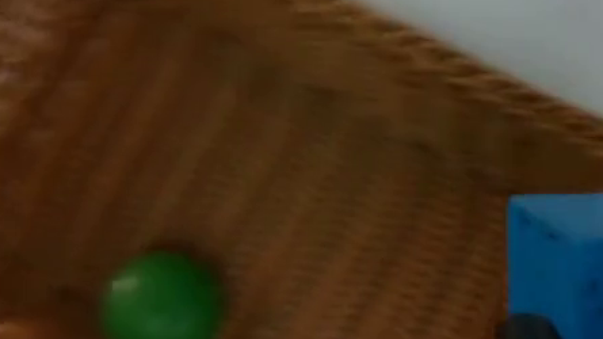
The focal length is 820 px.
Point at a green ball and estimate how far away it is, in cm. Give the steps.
Position in the image: (164, 298)
Edge pixels: (109, 285), (213, 337)
Apparent size = sqrt((213 - 109)^2 + (337 - 285)^2) = 116 px
Physical size: about 4.3 cm
Depth = focal length * physical size / apparent size = 820 * 4.3 / 116 = 30.4 cm
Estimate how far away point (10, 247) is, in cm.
34.7
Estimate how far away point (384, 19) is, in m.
0.311
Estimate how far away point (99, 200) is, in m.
0.351
